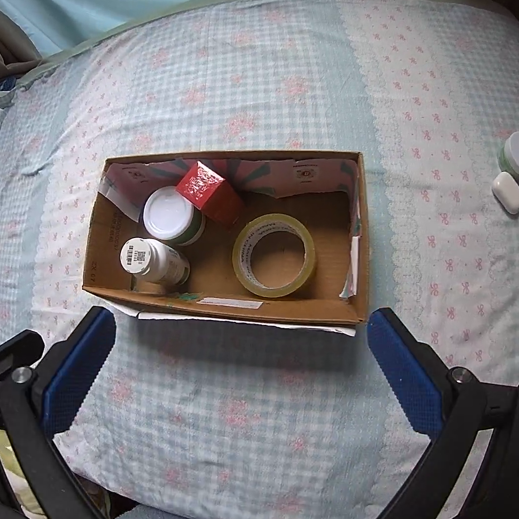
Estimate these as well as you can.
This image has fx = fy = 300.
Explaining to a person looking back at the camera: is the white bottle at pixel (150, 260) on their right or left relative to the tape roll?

right

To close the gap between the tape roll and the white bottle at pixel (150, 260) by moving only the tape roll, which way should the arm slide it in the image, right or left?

left

